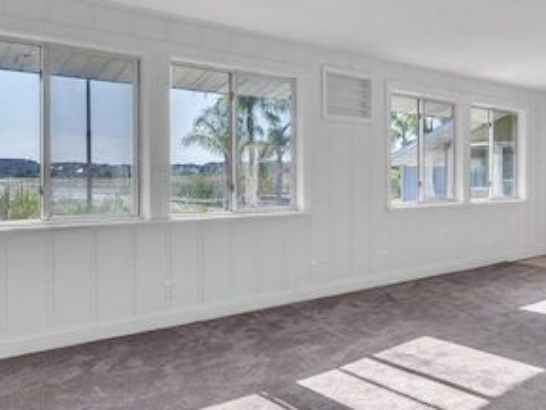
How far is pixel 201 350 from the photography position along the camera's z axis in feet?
12.8

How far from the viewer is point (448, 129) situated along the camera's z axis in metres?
6.95

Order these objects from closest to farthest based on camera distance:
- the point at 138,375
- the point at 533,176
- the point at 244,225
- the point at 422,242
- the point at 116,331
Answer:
the point at 138,375
the point at 116,331
the point at 244,225
the point at 422,242
the point at 533,176

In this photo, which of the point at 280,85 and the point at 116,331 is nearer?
the point at 116,331

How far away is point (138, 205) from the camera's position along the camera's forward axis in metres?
4.39

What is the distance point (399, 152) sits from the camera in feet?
21.3

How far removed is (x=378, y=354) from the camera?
3818mm

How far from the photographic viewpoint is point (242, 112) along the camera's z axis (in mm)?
5064

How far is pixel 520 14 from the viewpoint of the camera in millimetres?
4200

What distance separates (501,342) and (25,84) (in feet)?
12.6

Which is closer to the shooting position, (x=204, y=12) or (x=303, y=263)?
(x=204, y=12)

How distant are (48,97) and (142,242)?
127 cm

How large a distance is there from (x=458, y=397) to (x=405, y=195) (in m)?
3.71

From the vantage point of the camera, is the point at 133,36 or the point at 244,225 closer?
the point at 133,36

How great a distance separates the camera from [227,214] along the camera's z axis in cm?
488

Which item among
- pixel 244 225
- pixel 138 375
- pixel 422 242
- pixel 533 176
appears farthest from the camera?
pixel 533 176

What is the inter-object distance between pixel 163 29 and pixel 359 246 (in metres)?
2.97

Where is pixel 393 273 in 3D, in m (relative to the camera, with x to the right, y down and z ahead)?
(1.34, 0.74, 6.19)

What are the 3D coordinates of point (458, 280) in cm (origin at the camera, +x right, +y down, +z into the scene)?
(211, 85, 635)

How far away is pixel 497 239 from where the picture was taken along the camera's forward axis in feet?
24.9

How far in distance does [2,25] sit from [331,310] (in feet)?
11.2

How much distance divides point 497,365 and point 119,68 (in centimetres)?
339

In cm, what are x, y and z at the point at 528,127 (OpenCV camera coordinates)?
(367, -112, 789)
